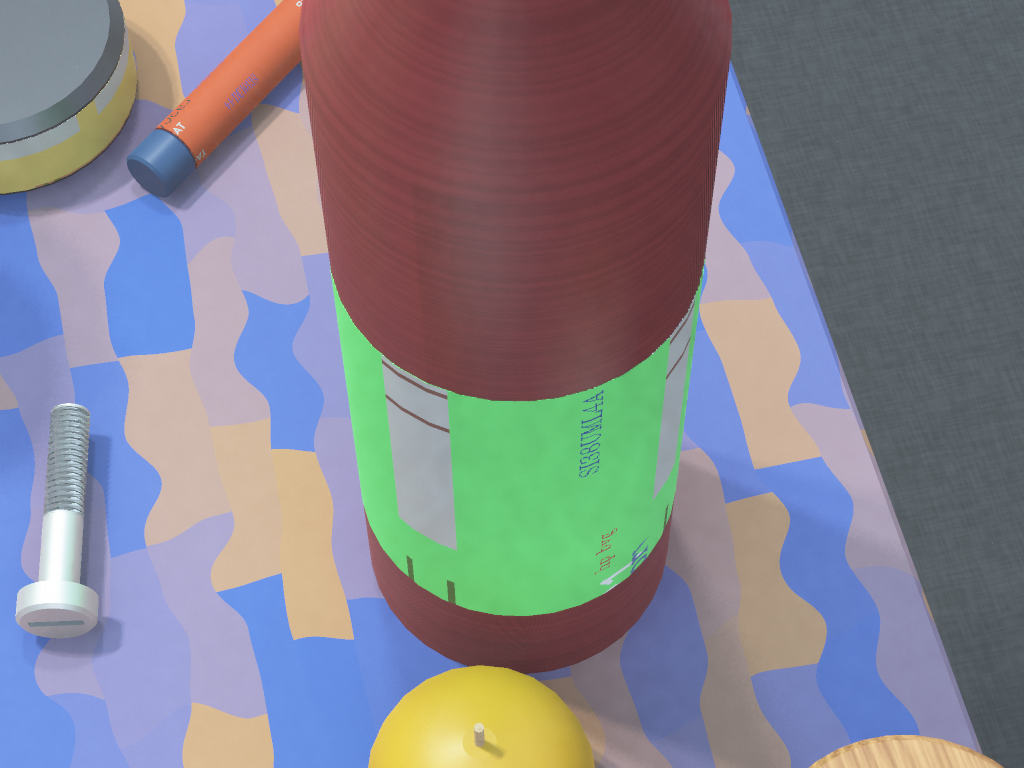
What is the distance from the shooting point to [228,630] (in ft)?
2.06

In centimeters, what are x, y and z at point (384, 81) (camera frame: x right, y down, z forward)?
(-2.4, -5.8, 41.6)

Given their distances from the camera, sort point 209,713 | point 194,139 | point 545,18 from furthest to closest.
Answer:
point 194,139
point 209,713
point 545,18

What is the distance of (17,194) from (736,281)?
0.23 metres

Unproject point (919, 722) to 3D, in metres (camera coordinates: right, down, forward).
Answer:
(0.114, 0.095, 0.612)

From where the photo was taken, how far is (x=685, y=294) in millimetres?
488

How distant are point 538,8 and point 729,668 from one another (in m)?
0.27

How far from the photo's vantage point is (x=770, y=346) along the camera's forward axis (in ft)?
2.21

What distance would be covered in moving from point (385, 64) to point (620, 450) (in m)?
0.14

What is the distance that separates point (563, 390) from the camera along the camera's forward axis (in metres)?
0.48

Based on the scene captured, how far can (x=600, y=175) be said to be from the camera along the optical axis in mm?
420

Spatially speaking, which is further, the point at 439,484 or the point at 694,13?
the point at 439,484

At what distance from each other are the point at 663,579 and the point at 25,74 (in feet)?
0.84

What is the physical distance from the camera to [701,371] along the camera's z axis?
67.0cm

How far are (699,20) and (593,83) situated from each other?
30mm

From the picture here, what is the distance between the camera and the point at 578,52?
0.41m

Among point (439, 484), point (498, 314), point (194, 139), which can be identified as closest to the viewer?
point (498, 314)

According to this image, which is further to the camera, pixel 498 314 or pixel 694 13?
pixel 498 314

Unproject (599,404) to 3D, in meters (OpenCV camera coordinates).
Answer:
(0.020, 0.005, 0.496)

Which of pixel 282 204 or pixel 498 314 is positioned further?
pixel 282 204

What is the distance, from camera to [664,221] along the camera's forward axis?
0.45m

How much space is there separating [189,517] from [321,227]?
110mm

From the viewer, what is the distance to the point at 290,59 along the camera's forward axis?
0.72 meters
